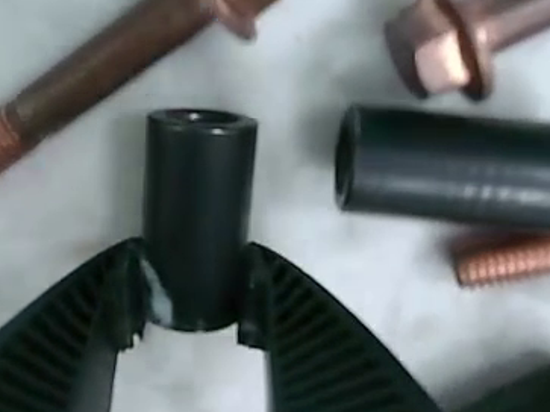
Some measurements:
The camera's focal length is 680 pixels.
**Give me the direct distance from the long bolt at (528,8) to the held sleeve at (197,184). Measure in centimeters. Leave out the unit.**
5.0

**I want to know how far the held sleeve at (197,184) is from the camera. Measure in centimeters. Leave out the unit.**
9.9

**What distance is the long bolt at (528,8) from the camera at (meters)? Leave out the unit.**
0.092

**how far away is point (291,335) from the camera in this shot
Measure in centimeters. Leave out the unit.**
10.3

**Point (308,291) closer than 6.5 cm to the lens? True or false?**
false

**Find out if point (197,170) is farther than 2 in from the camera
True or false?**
true

